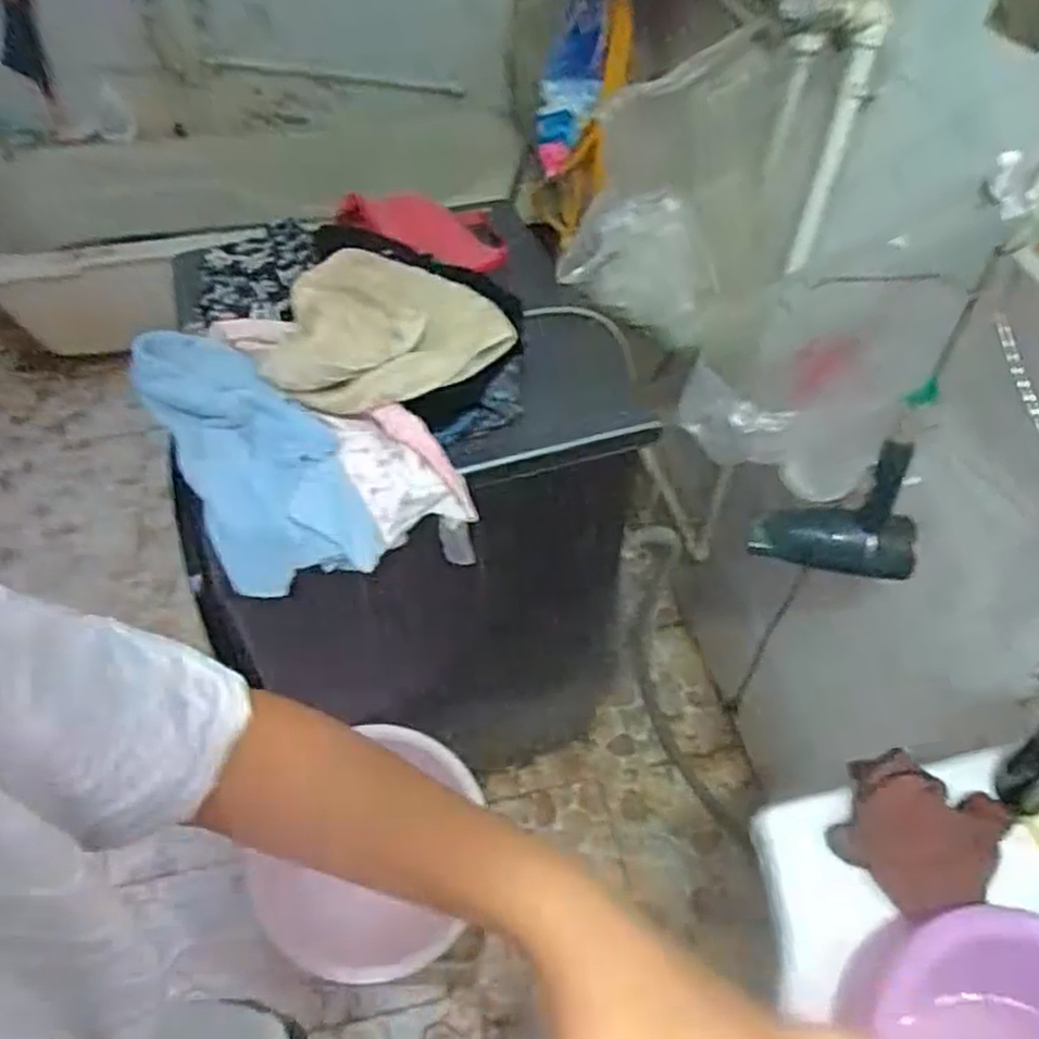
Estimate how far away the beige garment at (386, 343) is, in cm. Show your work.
Opposite edges: (266, 350), (512, 348)
Physical size ~ 29.9 cm
Size in the image = sqrt((512 - 266)**2 + (350 - 348)**2) = 246 px
Focal length ~ 800 px
Depth = focal length * physical size / size in the image = 800 * 29.9 / 246 = 97.2 cm
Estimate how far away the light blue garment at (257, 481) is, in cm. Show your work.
Opposite edges: (158, 331), (286, 595)
Physical size ~ 33.3 cm
Size in the image = sqrt((286 - 158)**2 + (595 - 331)**2) = 293 px
Depth = focal length * physical size / size in the image = 800 * 33.3 / 293 = 90.9 cm
